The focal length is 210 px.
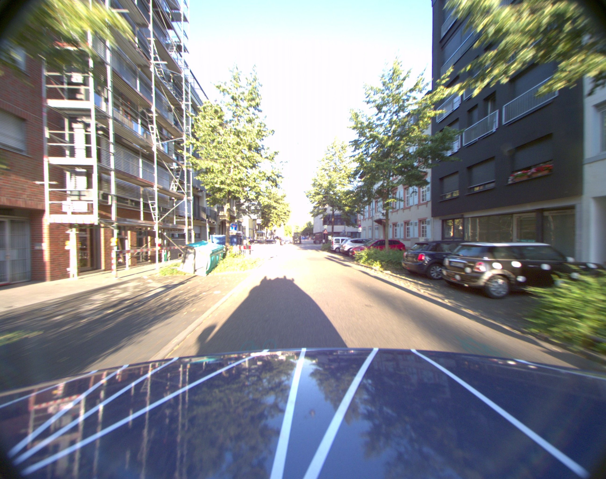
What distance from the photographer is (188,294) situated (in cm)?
669

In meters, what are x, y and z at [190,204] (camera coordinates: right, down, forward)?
(-9.16, -3.04, 17.10)

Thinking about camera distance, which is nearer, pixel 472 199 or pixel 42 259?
pixel 42 259

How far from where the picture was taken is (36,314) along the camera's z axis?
16.0 feet

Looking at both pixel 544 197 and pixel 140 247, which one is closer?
pixel 544 197

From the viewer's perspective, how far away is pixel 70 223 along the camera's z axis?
739 cm

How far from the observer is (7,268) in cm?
720

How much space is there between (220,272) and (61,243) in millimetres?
5958

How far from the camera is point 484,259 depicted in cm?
556

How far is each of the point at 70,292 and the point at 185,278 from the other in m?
3.31

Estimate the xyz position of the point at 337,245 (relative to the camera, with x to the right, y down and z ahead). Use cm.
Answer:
(369, 42, 2345)

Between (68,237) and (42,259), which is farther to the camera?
(68,237)

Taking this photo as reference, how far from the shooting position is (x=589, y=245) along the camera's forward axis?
7.96m

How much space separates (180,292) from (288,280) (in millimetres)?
3800

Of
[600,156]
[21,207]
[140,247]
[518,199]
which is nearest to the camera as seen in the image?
[21,207]

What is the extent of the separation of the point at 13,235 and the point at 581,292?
1548 centimetres

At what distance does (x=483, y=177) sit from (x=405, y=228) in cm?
917

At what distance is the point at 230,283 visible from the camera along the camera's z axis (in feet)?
26.8

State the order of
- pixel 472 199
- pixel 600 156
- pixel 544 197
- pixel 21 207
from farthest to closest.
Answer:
pixel 472 199
pixel 544 197
pixel 600 156
pixel 21 207

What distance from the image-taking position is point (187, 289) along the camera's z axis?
24.1 ft

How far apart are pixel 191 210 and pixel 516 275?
19.0m

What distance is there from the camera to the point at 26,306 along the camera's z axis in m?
5.55

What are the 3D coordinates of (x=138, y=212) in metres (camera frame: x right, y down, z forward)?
(-9.07, -1.61, 11.64)
